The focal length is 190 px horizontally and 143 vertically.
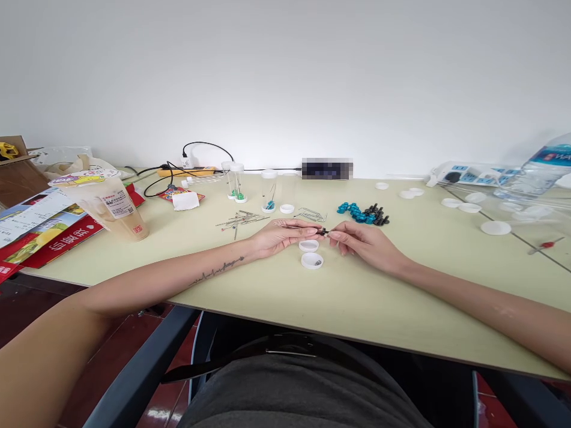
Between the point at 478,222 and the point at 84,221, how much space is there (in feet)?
2.805

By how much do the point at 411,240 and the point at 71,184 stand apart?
1.904 ft

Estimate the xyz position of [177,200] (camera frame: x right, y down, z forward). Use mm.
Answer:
(-302, -51, 487)

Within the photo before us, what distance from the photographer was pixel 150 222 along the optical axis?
40.6 cm

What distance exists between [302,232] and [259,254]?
87 millimetres

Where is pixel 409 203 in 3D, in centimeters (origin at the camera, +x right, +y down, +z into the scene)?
(30.9, -3.4, 53.8)

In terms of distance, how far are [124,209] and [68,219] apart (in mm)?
151

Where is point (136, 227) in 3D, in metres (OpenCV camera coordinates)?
(-0.289, 0.036, 0.329)

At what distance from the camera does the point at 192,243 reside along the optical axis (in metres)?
0.357

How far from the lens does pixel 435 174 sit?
2.135 ft

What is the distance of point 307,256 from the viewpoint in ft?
1.074

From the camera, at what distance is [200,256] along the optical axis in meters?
0.266

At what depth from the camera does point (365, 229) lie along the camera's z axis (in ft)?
1.028

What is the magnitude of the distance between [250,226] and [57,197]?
17.03 inches

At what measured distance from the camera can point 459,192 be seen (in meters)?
0.623

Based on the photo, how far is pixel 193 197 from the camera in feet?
1.646

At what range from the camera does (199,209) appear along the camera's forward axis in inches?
18.06

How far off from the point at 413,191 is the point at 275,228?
0.466 meters
